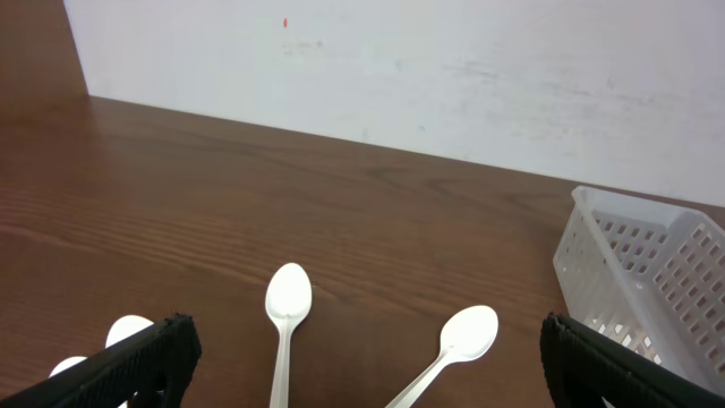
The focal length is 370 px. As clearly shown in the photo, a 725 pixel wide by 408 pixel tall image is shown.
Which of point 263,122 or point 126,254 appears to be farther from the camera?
point 263,122

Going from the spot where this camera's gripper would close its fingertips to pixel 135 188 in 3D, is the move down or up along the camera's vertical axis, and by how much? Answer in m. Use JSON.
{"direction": "up", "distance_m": 0.052}

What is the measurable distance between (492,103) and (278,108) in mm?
335

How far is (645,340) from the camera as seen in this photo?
0.222 m

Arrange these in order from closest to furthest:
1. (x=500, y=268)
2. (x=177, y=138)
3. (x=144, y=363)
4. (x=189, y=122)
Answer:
(x=144, y=363)
(x=500, y=268)
(x=177, y=138)
(x=189, y=122)

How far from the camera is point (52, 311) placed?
275 mm

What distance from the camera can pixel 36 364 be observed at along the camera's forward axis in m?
0.240

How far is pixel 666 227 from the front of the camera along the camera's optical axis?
1.188 ft

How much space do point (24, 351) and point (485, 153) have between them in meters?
0.575

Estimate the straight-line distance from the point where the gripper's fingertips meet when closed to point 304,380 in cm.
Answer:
18.9

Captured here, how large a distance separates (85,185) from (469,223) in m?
0.451

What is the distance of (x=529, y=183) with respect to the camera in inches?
22.58

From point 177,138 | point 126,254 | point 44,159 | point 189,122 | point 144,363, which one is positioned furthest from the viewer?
point 189,122

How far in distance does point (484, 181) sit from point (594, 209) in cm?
19.8

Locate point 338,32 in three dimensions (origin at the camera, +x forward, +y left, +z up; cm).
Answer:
(52.0, 3.9, 24.5)

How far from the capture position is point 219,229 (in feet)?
1.250

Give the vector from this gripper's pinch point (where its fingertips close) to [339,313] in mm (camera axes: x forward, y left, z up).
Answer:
(215, 21, -58)

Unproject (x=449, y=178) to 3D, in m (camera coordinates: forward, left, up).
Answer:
(0.552, -0.125, 0.040)

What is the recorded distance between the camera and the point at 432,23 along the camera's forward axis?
1.627 feet

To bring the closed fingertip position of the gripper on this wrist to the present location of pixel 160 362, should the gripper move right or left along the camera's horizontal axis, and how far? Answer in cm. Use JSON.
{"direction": "left", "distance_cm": 4.4}

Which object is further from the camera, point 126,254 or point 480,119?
point 480,119

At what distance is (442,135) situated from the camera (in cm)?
58.4

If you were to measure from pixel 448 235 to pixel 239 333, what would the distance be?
251 mm

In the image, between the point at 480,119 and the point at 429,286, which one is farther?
the point at 480,119

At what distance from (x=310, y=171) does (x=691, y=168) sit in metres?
0.584

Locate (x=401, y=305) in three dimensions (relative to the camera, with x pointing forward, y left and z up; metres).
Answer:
(0.327, -0.032, -0.089)

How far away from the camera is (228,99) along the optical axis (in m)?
0.603
